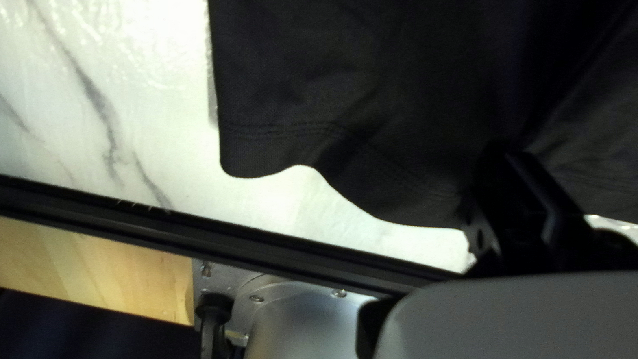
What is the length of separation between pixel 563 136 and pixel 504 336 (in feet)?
0.363

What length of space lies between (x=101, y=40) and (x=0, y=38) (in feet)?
0.142

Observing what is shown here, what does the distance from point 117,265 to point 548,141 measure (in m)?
0.281

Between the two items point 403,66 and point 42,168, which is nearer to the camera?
point 403,66

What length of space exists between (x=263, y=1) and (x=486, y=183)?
9.4 centimetres

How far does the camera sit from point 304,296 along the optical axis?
0.912 feet

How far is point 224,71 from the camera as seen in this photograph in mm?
164

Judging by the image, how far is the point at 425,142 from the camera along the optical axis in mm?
173

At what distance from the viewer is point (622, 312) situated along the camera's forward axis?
2.94 inches

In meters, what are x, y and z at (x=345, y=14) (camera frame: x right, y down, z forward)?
(0.009, -0.054, 0.145)

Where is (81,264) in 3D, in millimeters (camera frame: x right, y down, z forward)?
(-170, 61, 319)

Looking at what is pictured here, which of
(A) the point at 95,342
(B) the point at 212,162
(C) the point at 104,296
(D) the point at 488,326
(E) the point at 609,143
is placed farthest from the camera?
(A) the point at 95,342

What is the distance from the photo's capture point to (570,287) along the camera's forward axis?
0.263 feet

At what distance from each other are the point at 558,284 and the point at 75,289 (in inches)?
14.15

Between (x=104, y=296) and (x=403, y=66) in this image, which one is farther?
(x=104, y=296)

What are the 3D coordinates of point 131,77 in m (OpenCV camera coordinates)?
(-0.077, -0.042, 0.185)

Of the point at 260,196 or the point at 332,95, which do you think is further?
the point at 260,196

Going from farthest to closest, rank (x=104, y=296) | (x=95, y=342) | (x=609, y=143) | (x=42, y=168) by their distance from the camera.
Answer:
(x=95, y=342)
(x=104, y=296)
(x=42, y=168)
(x=609, y=143)

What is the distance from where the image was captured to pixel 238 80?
0.165 meters

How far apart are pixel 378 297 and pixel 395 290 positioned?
1.5 centimetres

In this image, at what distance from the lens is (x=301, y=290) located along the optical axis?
28.1cm

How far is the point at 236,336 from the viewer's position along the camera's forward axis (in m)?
0.347

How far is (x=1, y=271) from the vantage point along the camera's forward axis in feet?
1.117
